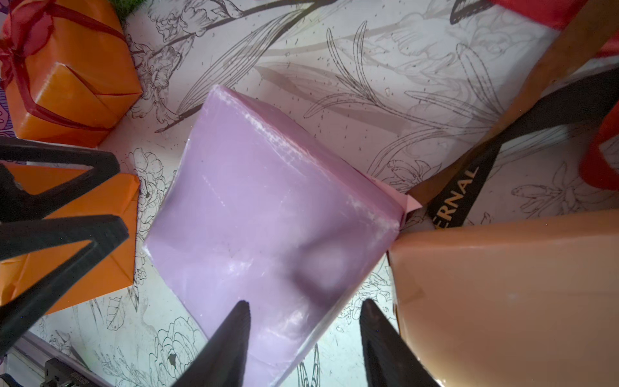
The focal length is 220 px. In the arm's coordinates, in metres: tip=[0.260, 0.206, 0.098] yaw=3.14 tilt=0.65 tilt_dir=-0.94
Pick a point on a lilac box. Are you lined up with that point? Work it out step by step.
Lilac box: pixel (274, 229)
Where the gripper would land if lowered straight down: (316, 299)
Gap right in the image ≈ -0.023 m
Gap up in the image ≈ 0.032 m
Image right, in the arm's axes = (cos(yaw), sin(yaw)) = (cos(3.14), sin(3.14)) = (-1.000, 0.002)
Image up, in the arm's axes = (-sin(yaw), cos(yaw)) = (-0.002, -1.000)
Move = gap right * image right + gap up * image up = -0.023 * (-1.000, 0.002) + 0.032 * (-0.002, -1.000) = (0.023, -0.032) m
Target = tip + move = (0.260, 0.206) + (0.023, -0.032) = (0.283, 0.174) m
Distance to move = sqrt(0.023^2 + (-0.032)^2) = 0.039 m
Lined up (within 0.02 m)? 0.039 >= 0.02, so no
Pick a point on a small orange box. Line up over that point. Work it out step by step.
Small orange box: pixel (112, 198)
Where the gripper would land if lowered straight down: (316, 299)
Gap right in the image ≈ -0.281 m
Gap up in the image ≈ 0.048 m
Image right, in the arm's axes = (cos(yaw), sin(yaw)) = (cos(3.14), sin(3.14)) = (-1.000, 0.002)
Image up, in the arm's axes = (-sin(yaw), cos(yaw)) = (-0.002, -1.000)
Move = gap right * image right + gap up * image up = -0.281 * (-1.000, 0.002) + 0.048 * (-0.002, -1.000) = (0.281, -0.049) m
Target = tip + move = (0.260, 0.206) + (0.281, -0.049) = (0.541, 0.157) m
Distance to move = sqrt(0.281^2 + (-0.049)^2) = 0.285 m
Lined up to begin with (within 0.02 m)? 0.285 >= 0.02, so no
